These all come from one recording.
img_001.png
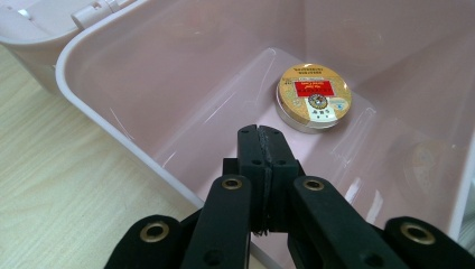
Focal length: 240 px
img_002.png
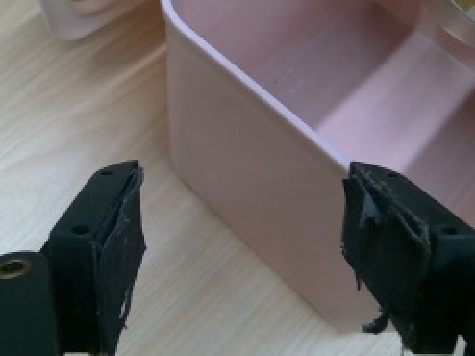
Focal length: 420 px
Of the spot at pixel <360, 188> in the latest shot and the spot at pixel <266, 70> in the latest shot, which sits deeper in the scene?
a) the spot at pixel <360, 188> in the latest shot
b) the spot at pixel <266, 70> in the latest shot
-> b
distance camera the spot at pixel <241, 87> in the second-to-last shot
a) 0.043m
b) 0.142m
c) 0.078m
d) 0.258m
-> d
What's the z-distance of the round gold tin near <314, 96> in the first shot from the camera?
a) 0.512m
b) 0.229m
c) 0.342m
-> b
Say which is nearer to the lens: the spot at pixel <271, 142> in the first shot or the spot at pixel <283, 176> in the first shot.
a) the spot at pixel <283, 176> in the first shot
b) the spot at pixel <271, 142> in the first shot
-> a
